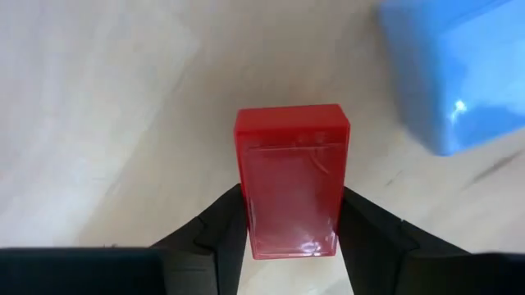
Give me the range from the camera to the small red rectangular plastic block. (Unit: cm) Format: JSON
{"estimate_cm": 8}
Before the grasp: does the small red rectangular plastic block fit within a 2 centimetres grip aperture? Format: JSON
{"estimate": false}
